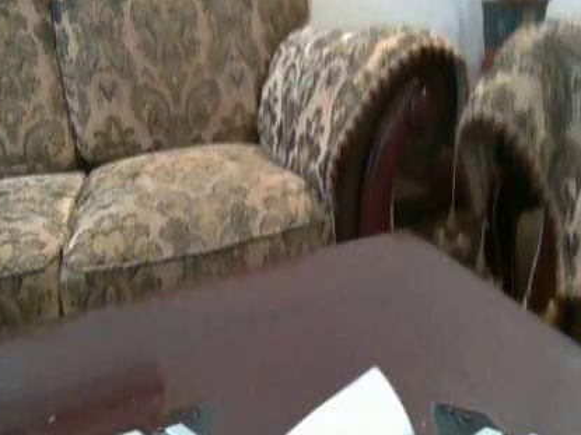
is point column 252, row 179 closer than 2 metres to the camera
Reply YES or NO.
YES

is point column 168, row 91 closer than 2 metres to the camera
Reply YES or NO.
YES

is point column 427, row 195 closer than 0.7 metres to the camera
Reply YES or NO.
NO

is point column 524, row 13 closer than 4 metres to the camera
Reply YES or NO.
YES

